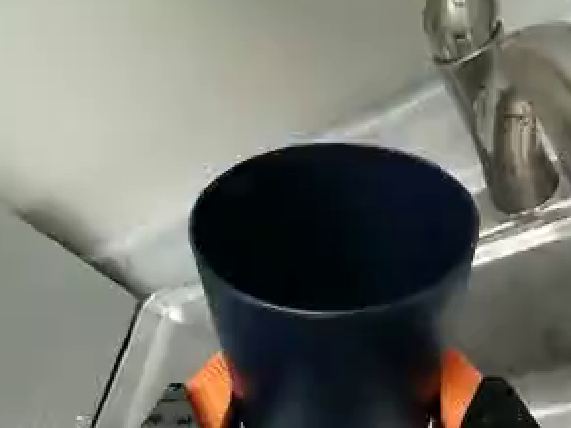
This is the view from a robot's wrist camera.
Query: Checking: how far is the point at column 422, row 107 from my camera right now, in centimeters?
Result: 44.1 centimeters
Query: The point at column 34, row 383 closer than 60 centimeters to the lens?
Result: yes
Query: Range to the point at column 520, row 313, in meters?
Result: 0.408 meters
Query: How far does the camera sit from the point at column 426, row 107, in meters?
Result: 0.440 meters
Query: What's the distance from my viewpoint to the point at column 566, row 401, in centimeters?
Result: 43.1 centimeters
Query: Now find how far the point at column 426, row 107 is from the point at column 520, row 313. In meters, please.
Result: 0.210 meters
